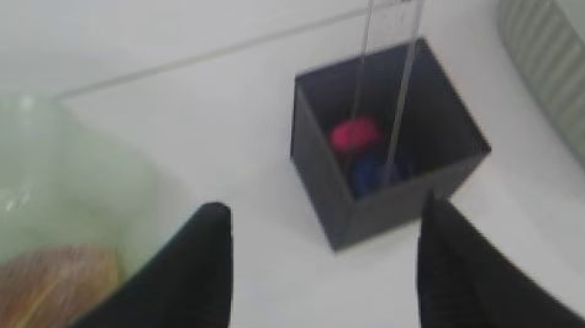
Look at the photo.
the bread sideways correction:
13.2 centimetres left
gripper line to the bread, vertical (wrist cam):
11.8 centimetres down
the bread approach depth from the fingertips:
12.5 centimetres
